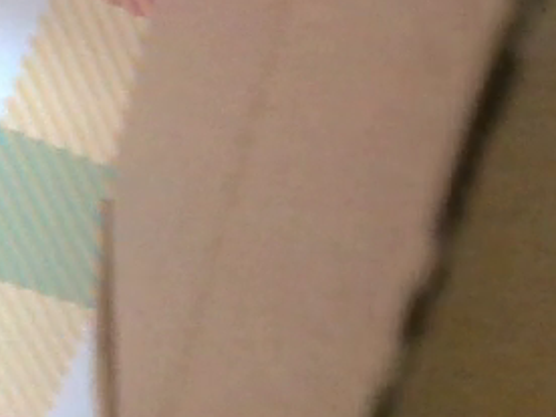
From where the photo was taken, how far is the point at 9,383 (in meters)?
0.506

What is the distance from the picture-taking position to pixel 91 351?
0.512 m

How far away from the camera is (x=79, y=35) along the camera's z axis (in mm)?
460

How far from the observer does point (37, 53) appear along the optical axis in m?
0.459

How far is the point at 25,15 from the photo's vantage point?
0.452 metres

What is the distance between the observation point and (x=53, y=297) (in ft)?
1.630

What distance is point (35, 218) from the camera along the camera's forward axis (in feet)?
1.581

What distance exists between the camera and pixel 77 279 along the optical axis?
49.7 centimetres

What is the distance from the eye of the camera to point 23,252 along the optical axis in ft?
1.594
